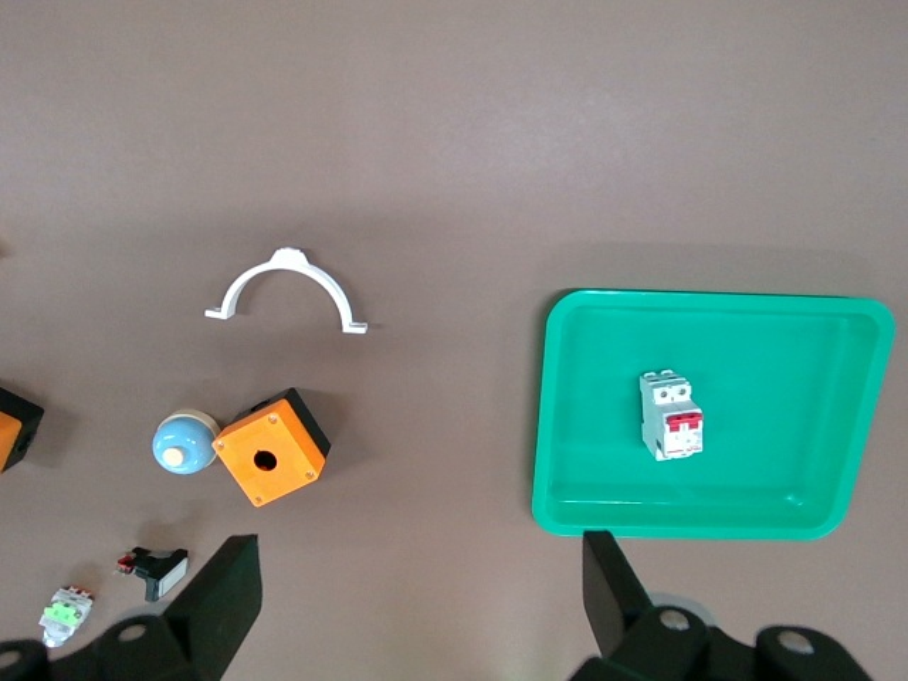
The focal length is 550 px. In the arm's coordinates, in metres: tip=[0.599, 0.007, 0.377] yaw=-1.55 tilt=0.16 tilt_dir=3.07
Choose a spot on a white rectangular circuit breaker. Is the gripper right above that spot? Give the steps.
White rectangular circuit breaker: at (673, 419)
Spot straight below the gripper: (448, 297)
Error right in the image: about 0.205 m
Error up in the image: about -0.101 m
Image right, in the arm's axes = (cos(yaw), sin(yaw)) = (cos(-1.55), sin(-1.55)) = (0.021, -1.000)
Image up, in the arm's axes = (-sin(yaw), cos(yaw)) = (1.000, 0.021)
Move = error right * image right + error up * image up = 0.205 * (0.021, -1.000) + (-0.101) * (1.000, 0.021) = (-0.097, -0.207) m
Goal = tip + move = (0.599, 0.007) + (-0.097, -0.207) = (0.502, -0.200) m
Distance to move = sqrt((-0.097)^2 + (-0.207)^2) = 0.229 m
Lined up (within 0.02 m)? 0.229 >= 0.02, so no
